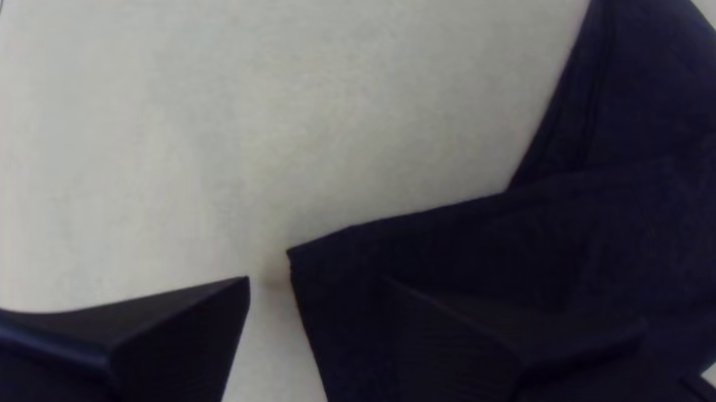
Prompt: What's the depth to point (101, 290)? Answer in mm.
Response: Point (101, 290) sits about 125 mm away.

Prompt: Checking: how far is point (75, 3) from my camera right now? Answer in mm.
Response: Estimated at 132 mm.

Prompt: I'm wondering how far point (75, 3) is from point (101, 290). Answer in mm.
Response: About 169 mm, straight-line.

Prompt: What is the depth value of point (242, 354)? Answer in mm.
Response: Looks like 121 mm.

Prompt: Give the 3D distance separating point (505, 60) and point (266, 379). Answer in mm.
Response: They're about 153 mm apart.

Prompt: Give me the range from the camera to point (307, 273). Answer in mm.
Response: That's 120 mm.

